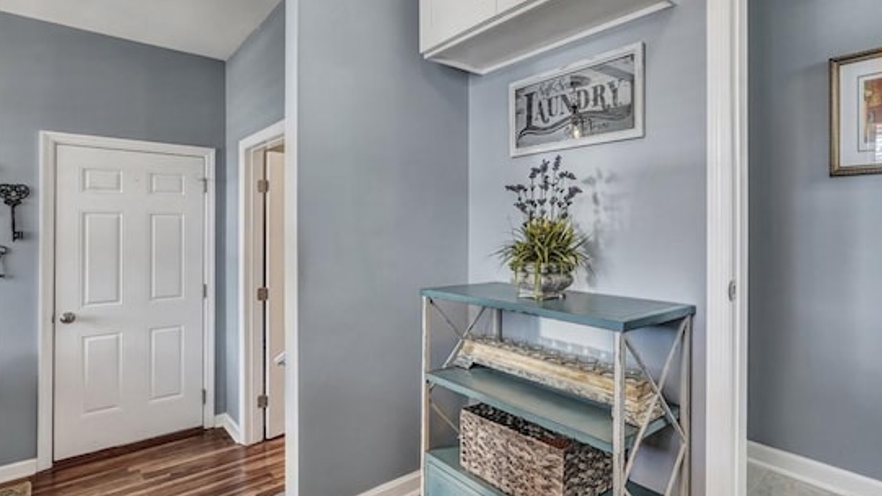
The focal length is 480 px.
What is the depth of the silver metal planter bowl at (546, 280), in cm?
177.8
